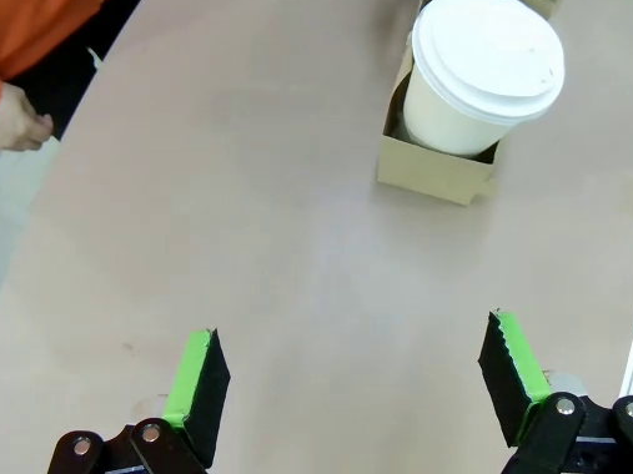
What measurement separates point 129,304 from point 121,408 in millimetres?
96

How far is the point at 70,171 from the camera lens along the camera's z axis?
1.399 feet

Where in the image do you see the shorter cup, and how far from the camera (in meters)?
[478, 64], 0.218 meters

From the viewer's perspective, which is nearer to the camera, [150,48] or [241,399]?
[241,399]

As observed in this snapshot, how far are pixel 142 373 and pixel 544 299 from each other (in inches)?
14.14

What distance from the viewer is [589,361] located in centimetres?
34.1

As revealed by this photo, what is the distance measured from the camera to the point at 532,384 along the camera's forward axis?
0.102 m

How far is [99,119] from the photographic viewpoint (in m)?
0.437

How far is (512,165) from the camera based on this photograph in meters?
0.386

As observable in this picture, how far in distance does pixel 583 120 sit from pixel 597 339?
216 millimetres

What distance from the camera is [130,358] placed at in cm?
37.7

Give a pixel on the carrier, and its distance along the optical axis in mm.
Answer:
(442,160), 316 mm

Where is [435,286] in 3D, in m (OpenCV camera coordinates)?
(0.099, 0.042, 0.369)

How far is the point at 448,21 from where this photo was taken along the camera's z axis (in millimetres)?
224

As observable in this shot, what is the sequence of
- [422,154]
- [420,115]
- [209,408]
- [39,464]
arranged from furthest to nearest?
[39,464] > [422,154] > [420,115] > [209,408]

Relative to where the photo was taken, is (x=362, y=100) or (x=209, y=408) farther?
(x=362, y=100)

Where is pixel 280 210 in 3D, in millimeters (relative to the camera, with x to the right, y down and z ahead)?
(-32, -23, 395)

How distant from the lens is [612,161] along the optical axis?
378 millimetres

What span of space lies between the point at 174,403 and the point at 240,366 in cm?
26.6
